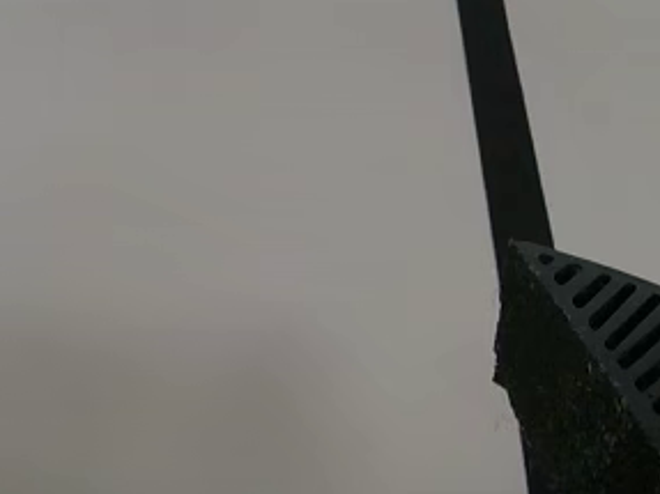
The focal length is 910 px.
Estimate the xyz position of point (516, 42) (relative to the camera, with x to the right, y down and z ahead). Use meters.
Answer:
(0.093, -0.103, 0.469)

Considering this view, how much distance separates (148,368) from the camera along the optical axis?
1.079ft

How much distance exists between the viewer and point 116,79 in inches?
17.03

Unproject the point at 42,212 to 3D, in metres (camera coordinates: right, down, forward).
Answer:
(-0.121, -0.015, 0.374)

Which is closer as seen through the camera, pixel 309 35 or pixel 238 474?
pixel 238 474

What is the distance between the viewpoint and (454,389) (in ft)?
1.091

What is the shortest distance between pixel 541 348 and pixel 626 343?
1.5 cm

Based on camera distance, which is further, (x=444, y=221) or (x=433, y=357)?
(x=444, y=221)

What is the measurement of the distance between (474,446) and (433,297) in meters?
0.066

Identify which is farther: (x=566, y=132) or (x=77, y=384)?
(x=566, y=132)

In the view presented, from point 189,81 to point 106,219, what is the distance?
0.311ft

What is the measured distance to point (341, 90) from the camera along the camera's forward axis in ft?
1.432

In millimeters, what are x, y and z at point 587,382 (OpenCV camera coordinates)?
(27, 15, 98)

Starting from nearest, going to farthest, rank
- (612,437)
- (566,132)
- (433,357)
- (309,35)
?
1. (612,437)
2. (433,357)
3. (566,132)
4. (309,35)

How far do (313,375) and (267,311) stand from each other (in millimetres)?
34

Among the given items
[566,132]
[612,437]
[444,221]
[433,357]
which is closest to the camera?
[612,437]

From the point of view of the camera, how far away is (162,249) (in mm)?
366

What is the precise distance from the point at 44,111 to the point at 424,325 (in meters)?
0.204

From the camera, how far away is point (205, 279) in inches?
14.07

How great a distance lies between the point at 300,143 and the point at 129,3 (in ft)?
0.450

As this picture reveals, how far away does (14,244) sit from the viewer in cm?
36.2

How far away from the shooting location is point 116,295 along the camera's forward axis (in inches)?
13.74

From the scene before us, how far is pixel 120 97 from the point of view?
1.395ft
